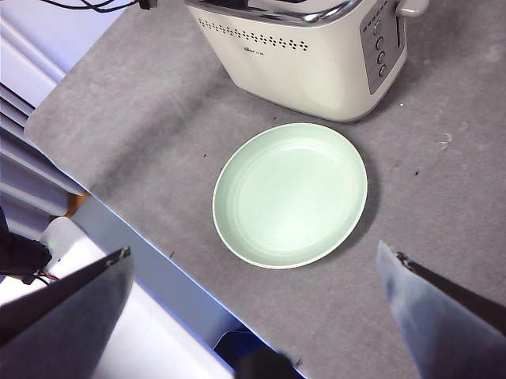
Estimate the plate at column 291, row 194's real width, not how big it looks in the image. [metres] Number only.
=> 0.197
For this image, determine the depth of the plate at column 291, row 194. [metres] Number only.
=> 0.456
